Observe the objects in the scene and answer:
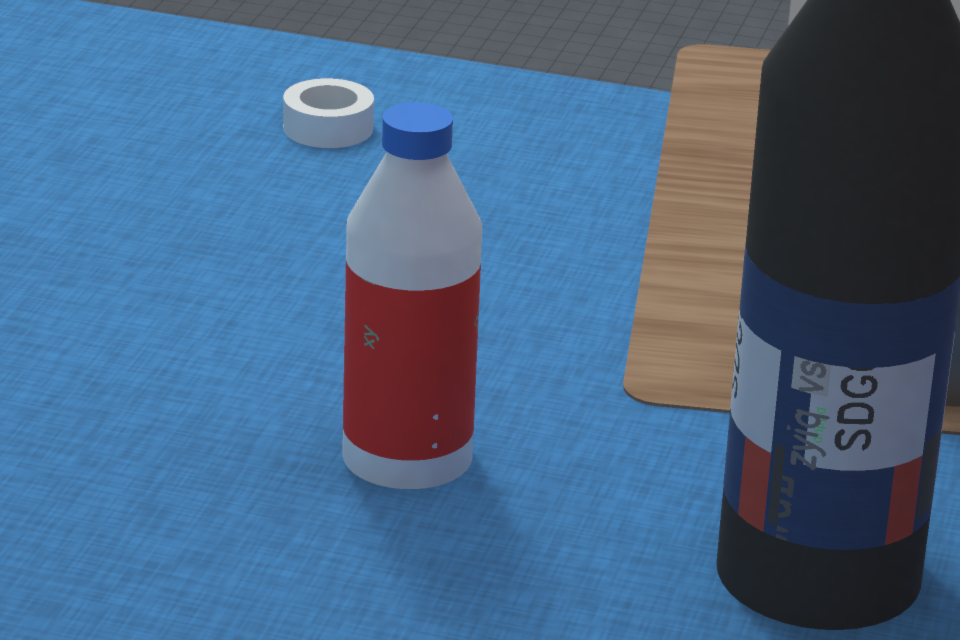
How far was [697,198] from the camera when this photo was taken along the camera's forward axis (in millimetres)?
1586

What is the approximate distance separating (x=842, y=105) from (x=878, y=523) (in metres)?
0.188

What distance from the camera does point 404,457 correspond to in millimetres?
1317

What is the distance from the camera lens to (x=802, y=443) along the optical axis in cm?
120.3

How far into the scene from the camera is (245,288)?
148.3 cm

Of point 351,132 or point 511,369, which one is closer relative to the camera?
point 511,369

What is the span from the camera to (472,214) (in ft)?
4.220

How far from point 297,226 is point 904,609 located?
432 mm

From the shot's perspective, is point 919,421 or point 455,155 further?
point 455,155

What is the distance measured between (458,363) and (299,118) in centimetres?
35.5

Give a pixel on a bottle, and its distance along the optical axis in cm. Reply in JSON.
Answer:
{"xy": [411, 310], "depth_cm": 128.1}

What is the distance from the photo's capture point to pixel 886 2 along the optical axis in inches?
44.43

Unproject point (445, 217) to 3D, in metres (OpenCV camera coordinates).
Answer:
(-0.015, -0.044, 1.272)

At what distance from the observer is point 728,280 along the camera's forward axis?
1506 millimetres

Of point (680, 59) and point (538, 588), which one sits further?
point (680, 59)

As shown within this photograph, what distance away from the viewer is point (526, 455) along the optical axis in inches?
53.32

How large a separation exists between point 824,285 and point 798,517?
0.108 m

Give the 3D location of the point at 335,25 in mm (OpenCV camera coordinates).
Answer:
(-199, -405, 4098)
